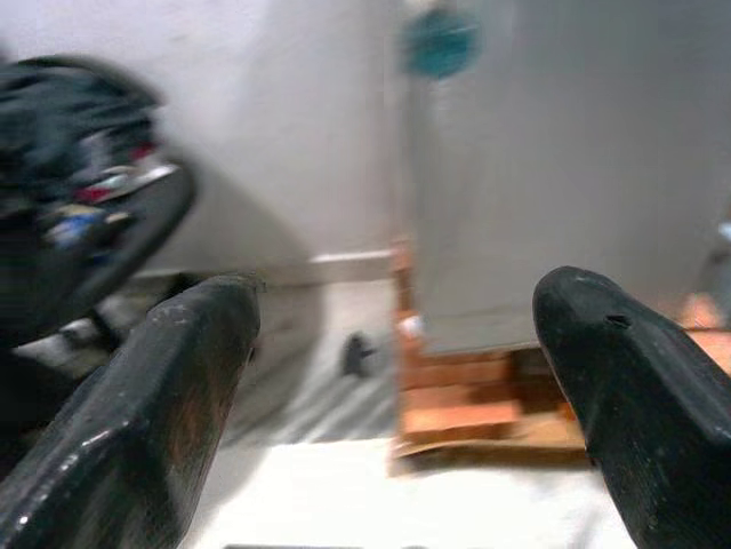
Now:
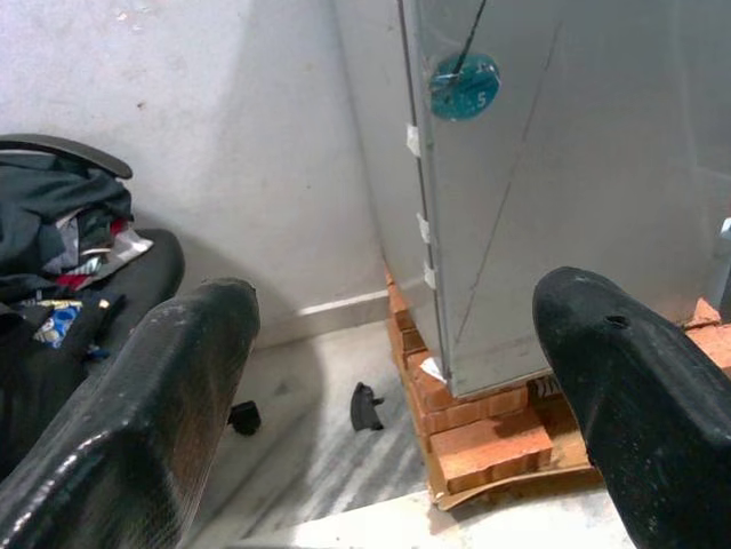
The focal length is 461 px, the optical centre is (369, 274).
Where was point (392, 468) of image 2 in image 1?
[366, 413]
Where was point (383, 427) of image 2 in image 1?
[368, 375]
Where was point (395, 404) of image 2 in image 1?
[385, 356]
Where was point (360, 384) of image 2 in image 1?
[356, 334]
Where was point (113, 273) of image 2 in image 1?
[133, 192]
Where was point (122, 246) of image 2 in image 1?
[147, 168]
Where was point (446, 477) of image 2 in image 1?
[407, 429]
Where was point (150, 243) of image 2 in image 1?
[174, 168]
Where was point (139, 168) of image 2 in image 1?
[174, 99]
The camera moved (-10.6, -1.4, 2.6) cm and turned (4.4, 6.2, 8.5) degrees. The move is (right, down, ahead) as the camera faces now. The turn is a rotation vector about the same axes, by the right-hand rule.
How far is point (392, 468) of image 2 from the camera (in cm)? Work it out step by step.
In image 1: (366, 413)
Lens distortion: small
With the camera's turn undone = (366, 413) rotated by (-4.4, -6.2, -8.5) degrees = (339, 456)
Disparity in x = 339 - 392 = -53 px
Pixels from centre = 339 - 369 = -30 px
Depth = (focal length * move right - pixels from centre * move ahead) / disparity = (461 * (-10.6) - (-30) * 2.6) / (-53) = (-4886.6 - (-78)) / (-53) = -4808.6 / (-53) = 90.7 cm
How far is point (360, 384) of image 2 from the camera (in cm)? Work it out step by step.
In image 1: (356, 334)
Lens distortion: small
With the camera's turn undone = (356, 334) rotated by (-4.4, -6.2, -8.5) degrees = (317, 376)
Disparity in x = 317 - 360 = -43 px
Pixels from centre = 317 - 369 = -52 px
Depth = (focal length * move right - pixels from centre * move ahead) / disparity = (461 * (-10.6) - (-52) * 2.6) / (-43) = (-4886.6 - (-135.2)) / (-43) = -4751.4 / (-43) = 110.5 cm
